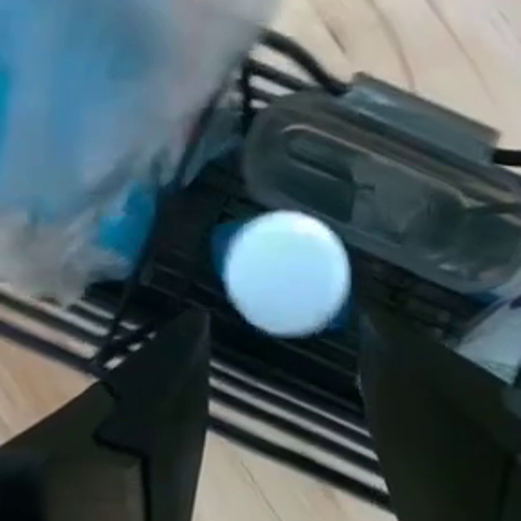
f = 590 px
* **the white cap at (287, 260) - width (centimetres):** 2
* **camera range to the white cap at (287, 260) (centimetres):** 10
